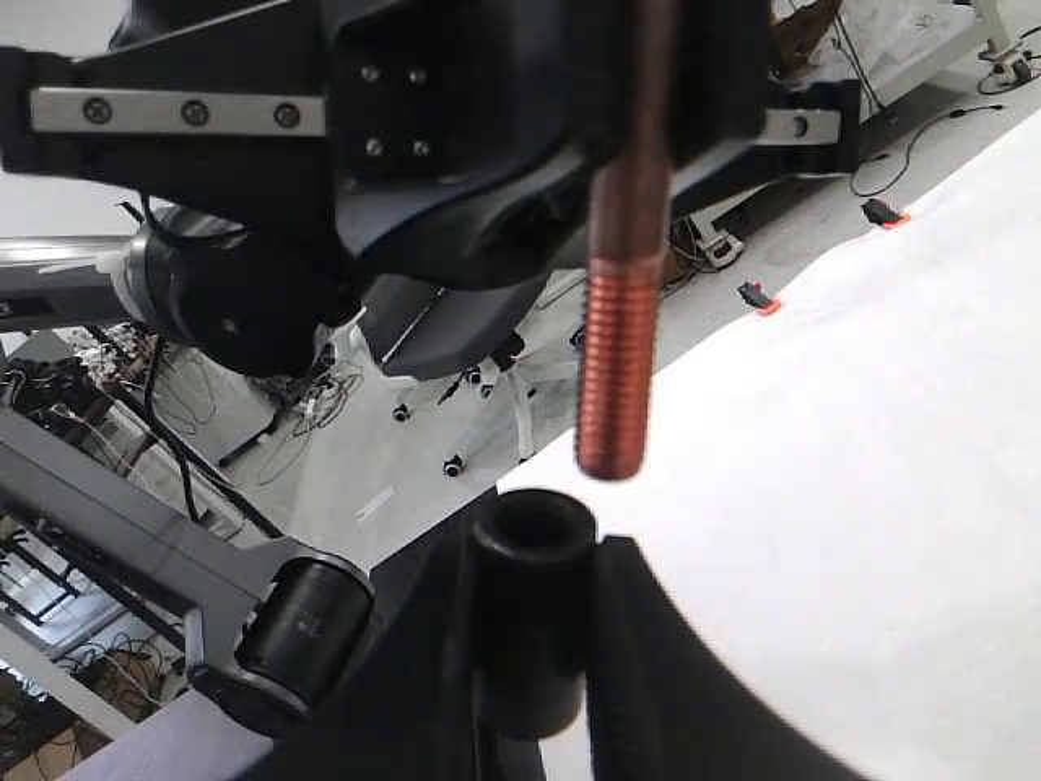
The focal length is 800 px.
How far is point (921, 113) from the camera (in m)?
2.52
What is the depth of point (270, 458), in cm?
402.8
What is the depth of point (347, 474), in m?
3.27
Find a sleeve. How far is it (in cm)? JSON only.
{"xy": [531, 610], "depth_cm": 10.3}
